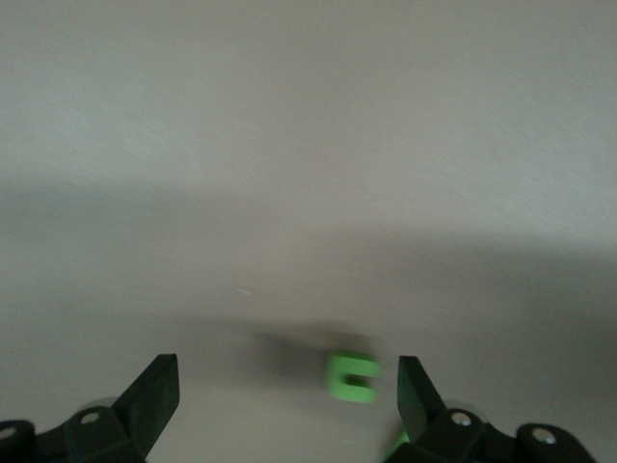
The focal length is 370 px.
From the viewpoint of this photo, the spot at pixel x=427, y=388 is 12 cm away.
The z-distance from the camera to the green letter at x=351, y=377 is 20 cm.
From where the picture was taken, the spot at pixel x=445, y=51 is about 18 cm away.
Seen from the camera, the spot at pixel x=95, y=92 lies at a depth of 18 cm.
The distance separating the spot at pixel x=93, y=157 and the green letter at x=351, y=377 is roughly 17 cm.
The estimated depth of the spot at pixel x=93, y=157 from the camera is 19 cm.
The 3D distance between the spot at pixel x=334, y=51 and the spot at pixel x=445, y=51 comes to 5 cm.
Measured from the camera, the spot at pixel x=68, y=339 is 20 cm away.
